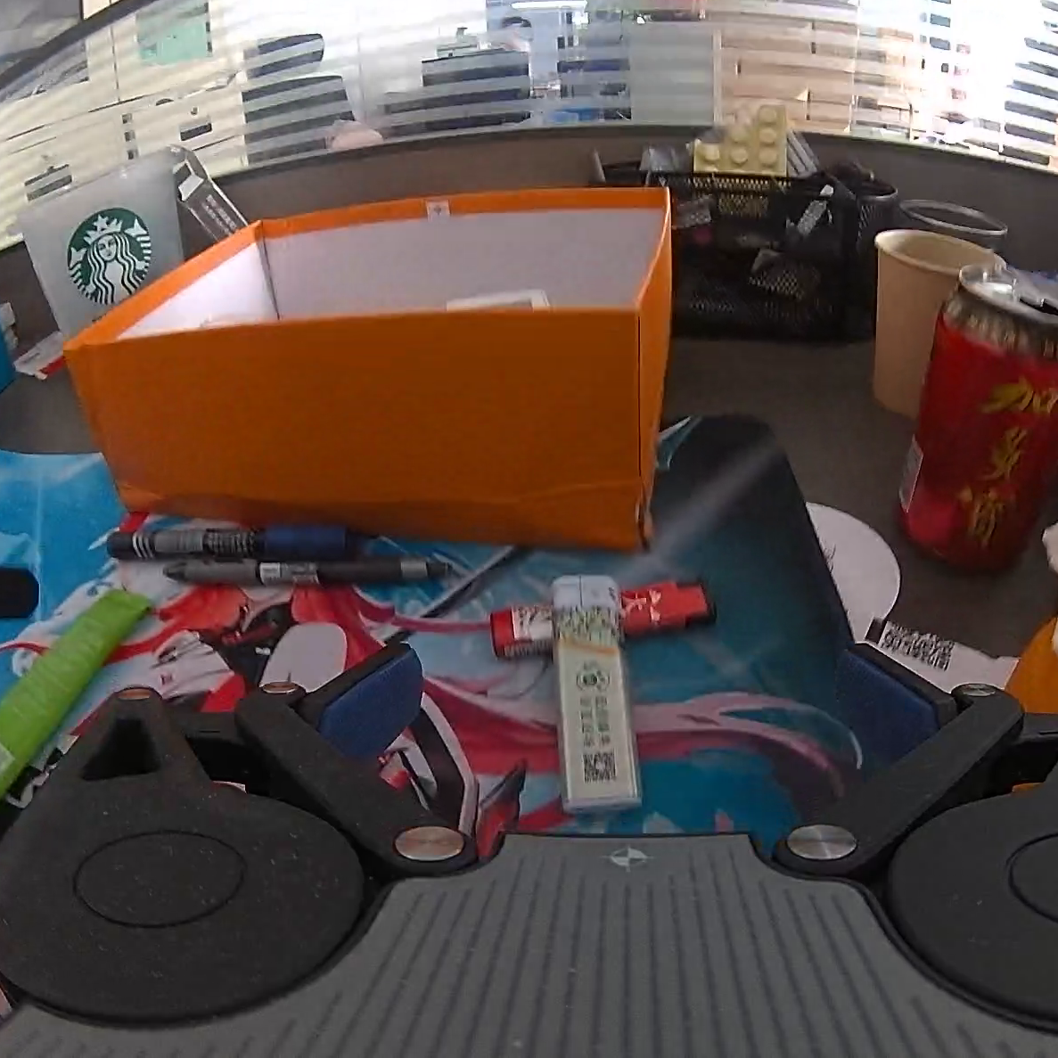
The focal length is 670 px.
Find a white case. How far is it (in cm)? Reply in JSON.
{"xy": [593, 696], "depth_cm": 19.9}
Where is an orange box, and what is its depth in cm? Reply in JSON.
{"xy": [381, 399], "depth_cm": 23.4}
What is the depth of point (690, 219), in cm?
40.6
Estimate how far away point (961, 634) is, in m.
0.229
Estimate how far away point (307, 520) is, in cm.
27.5
